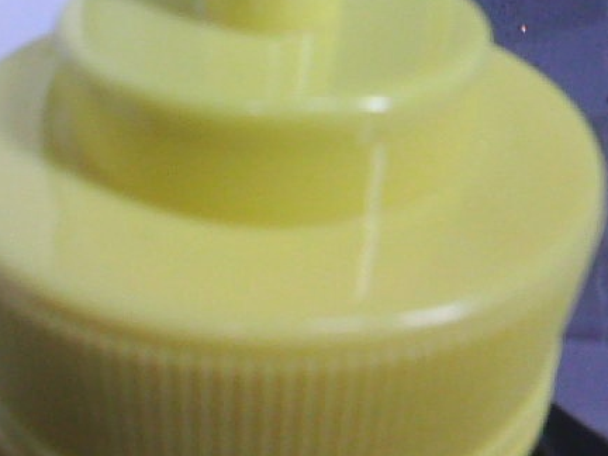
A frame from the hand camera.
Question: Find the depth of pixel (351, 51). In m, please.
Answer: The camera is separated from pixel (351, 51) by 0.062 m.

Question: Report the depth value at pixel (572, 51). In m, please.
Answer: The distance between the camera and pixel (572, 51) comes out to 0.533 m.

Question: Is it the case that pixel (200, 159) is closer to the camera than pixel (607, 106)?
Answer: Yep

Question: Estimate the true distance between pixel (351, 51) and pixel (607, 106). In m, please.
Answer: In the real scene, pixel (351, 51) and pixel (607, 106) are separated by 0.624 m, point to point.

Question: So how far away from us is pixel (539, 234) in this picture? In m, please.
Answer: The camera sees pixel (539, 234) at a depth of 0.062 m.

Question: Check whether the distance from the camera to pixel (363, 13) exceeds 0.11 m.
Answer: Nope

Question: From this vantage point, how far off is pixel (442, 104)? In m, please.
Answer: Along the camera's viewing axis, pixel (442, 104) is 0.063 m out.

